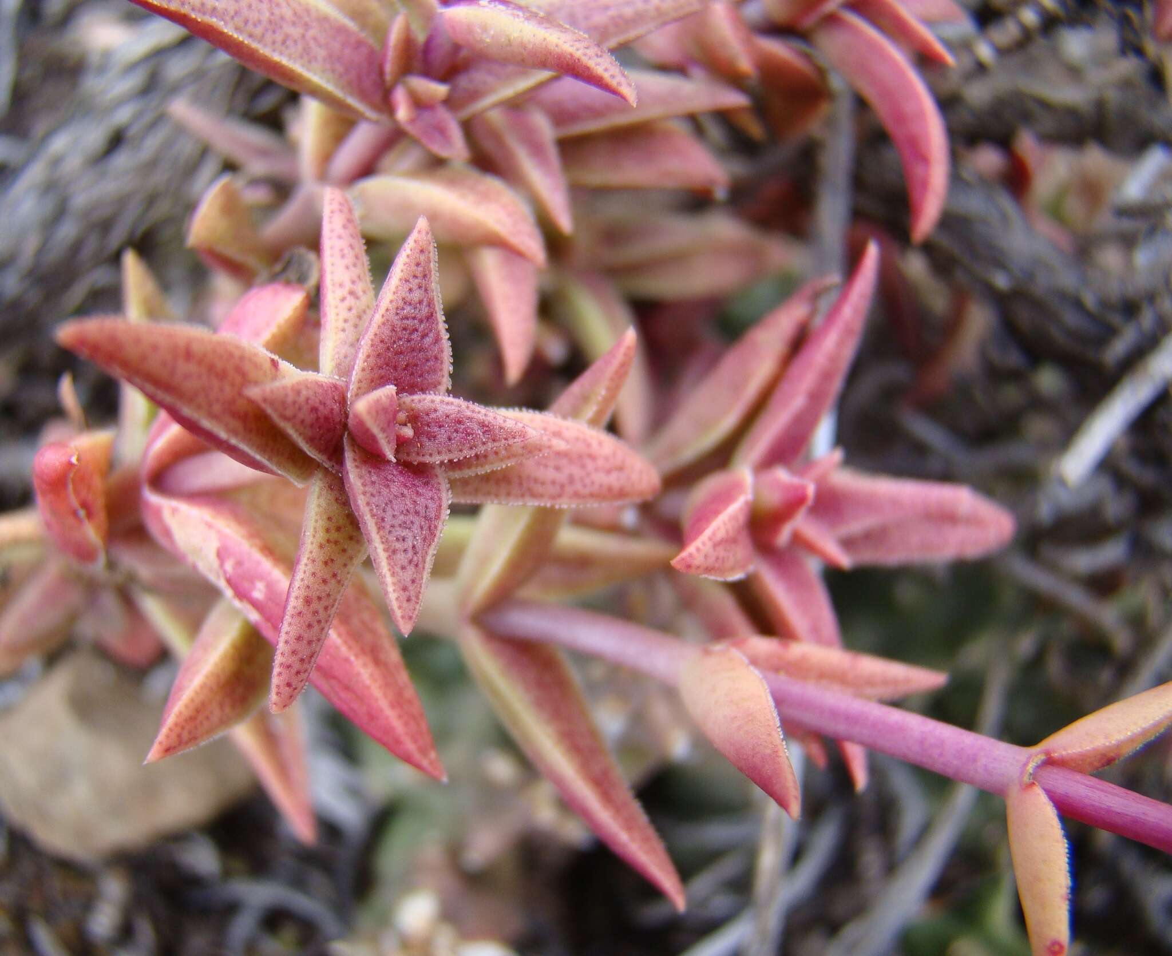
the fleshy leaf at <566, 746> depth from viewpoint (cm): 8
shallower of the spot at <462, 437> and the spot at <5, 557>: spot at <462, 437>
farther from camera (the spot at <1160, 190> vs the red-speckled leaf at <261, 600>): spot at <1160, 190>
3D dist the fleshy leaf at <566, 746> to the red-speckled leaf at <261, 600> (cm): 2
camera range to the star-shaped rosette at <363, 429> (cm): 6
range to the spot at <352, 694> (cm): 7
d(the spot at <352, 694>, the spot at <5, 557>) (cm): 3
